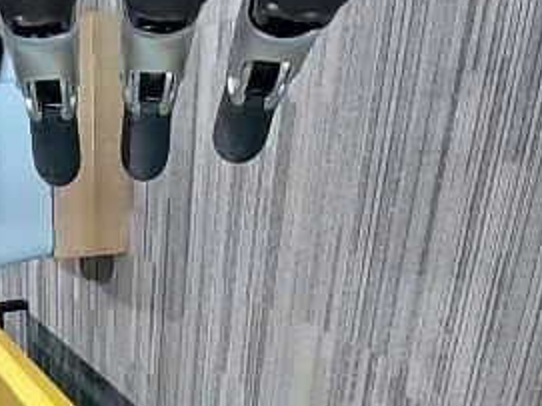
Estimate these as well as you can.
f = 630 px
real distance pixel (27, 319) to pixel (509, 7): 1.253 metres
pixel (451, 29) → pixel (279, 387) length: 0.456 metres
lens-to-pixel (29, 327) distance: 1.466 metres
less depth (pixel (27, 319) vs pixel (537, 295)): pixel (537, 295)
